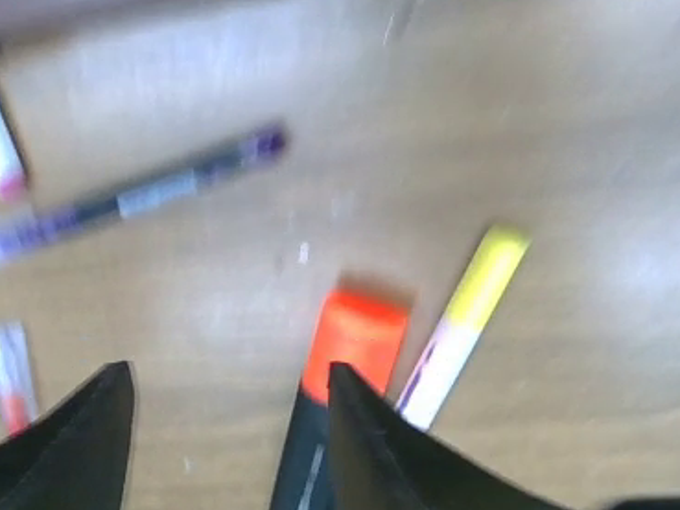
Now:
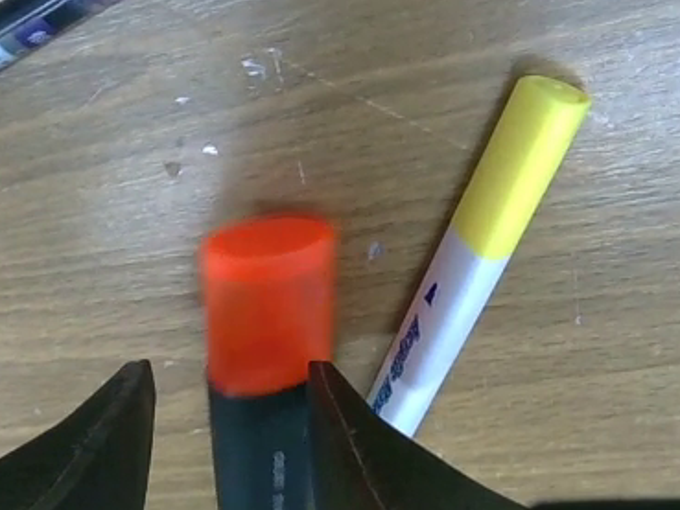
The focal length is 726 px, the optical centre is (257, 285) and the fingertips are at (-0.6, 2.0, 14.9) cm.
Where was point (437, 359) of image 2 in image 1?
[432, 400]
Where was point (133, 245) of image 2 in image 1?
[244, 310]
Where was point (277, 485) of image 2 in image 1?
[312, 475]
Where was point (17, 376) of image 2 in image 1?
[145, 396]
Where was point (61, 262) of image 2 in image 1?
[195, 317]
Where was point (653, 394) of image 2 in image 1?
[572, 443]
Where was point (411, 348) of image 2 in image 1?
[414, 391]
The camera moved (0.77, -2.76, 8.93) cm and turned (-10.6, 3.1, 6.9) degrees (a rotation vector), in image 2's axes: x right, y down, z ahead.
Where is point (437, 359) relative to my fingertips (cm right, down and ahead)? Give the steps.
Match in image 1: (432, 400)
Lens distortion: small
Corrected for the turn = (432, 400) rotated by (10.6, -3.1, -6.9) degrees = (394, 245)
Parallax in y = 245 - 359 = -114 px
Pixels from centre = 245 - 285 = -40 px
Depth = (focal length × move down - pixels from centre × move ahead) / parallax = (726 × (-2.76) - (-40) × 8.93) / (-114) = (-2003.76 - (-357.2)) / (-114) = -1646.56 / (-114) = 14.4 cm
Right of the camera = (x - centre x) × depth / focal length = (437 - 257) × 14.4 / 726 = 3.6 cm
Down from the camera = (y - centre y) × depth / focal length = (359 - 285) × 14.4 / 726 = 1.5 cm
From the fingertips = (right, down, depth) - fingertips = (3.6, 1.5, 14.4) - (-0.6, 2.0, 14.9) = (4.2, -0.5, -0.5) cm
If I closed now, would that point be between the fingertips? maybe
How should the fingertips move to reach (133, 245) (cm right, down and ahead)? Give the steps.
Match in image 1: (244, 310)
Lens distortion: small
Corrected for the turn = (244, 310) rotated by (10.6, -3.1, -6.9) degrees = (199, 179)
Parallax in x = 199 - 133 = 66 px
Pixels from centre = 199 - 257 = -58 px
Depth = (focal length × move right - pixels from centre × move ahead) / parallax = (726 × 0.77 - (-58) × 8.93) / 66 = (559.02 - (-517.94)) / 66 = 1076.96 / 66 = 16.3 cm
Right of the camera = (x - centre x) × depth / focal length = (133 - 257) × 16.3 / 726 = -2.8 cm
Down from the camera = (y - centre y) × depth / focal length = (245 - 285) × 16.3 / 726 = -0.9 cm
From the fingertips = (right, down, depth) - fingertips = (-2.8, -0.9, 16.3) - (-0.6, 2.0, 14.9) = (-2.2, -2.9, 1.4) cm
If I closed now, would that point be between the fingertips? no
